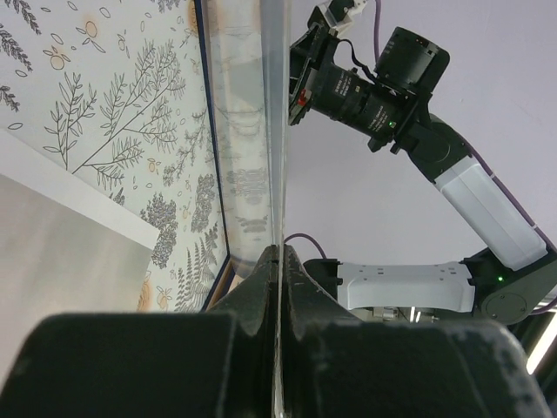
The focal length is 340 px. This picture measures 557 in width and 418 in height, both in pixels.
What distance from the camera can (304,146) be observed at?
2.446ft

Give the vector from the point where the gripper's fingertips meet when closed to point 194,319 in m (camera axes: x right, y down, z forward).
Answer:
(-0.007, -0.009, -0.116)

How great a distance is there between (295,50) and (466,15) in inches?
15.52

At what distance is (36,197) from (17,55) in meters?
0.061

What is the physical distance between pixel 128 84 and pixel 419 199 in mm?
684

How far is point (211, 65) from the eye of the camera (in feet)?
1.139

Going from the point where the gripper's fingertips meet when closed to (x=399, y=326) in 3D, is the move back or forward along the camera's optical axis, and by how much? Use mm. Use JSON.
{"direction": "back", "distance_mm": 116}

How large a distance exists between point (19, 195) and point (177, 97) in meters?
0.166

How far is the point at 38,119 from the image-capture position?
0.507 ft

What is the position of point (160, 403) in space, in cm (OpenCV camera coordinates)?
(-1.0, 1.6, 2.8)

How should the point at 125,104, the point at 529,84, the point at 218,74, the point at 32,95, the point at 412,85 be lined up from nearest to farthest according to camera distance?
the point at 32,95 < the point at 125,104 < the point at 218,74 < the point at 412,85 < the point at 529,84

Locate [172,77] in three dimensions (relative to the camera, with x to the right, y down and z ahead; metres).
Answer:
(-0.090, -0.108, 0.275)

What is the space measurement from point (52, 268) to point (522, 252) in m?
0.502

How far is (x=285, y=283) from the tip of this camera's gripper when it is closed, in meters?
0.049

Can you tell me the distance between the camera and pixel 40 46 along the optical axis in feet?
0.502

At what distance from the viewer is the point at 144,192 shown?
0.808 feet

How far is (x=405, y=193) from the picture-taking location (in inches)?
30.09

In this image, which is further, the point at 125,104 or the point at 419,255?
the point at 419,255

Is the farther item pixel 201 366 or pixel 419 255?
pixel 419 255

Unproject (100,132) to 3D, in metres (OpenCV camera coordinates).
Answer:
(-0.106, -0.045, 0.196)

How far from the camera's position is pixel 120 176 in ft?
0.712

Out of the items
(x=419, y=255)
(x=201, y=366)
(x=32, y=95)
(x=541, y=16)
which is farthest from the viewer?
(x=419, y=255)

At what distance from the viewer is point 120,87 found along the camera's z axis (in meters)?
0.211

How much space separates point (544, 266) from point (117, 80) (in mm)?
507

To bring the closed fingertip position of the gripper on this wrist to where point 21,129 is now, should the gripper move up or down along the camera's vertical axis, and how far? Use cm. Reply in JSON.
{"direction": "up", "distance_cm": 5.5}

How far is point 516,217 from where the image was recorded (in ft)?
1.373

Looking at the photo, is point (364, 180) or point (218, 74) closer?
point (218, 74)
